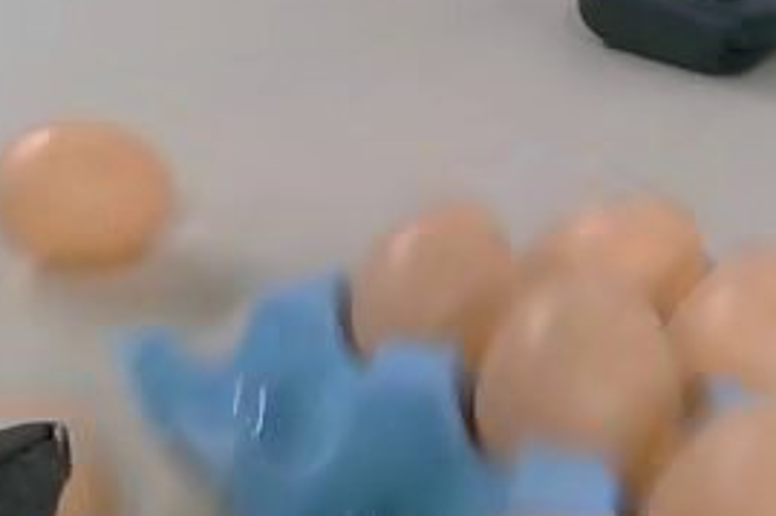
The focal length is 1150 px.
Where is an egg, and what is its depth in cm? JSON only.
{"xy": [82, 191], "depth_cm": 31.8}
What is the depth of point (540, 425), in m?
0.22
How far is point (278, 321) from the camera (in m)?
0.26
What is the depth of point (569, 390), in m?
0.22
